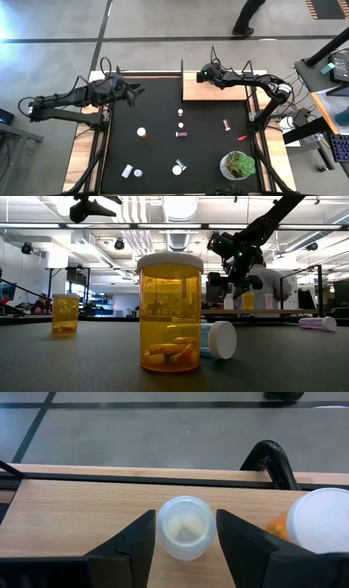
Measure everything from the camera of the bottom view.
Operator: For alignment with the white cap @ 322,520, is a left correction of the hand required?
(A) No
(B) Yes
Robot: A
